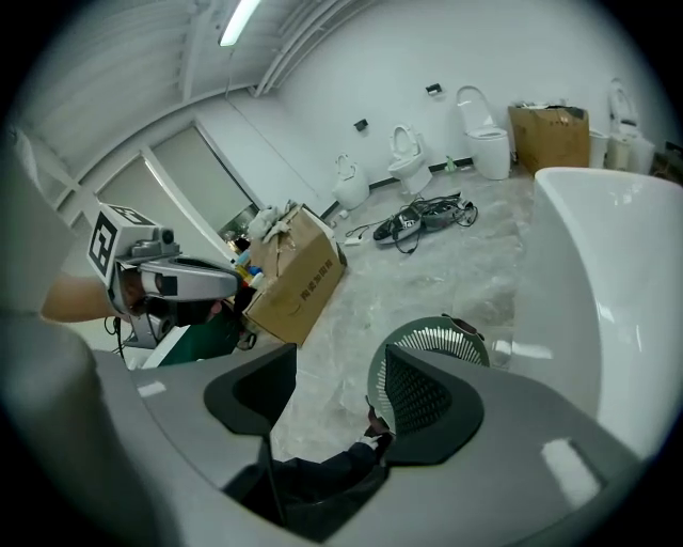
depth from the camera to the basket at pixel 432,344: 0.487 m
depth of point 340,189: 2.310 m
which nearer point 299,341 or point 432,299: Point 432,299
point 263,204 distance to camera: 2.107 m
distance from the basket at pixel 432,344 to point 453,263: 0.598 m
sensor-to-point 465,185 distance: 1.332 m
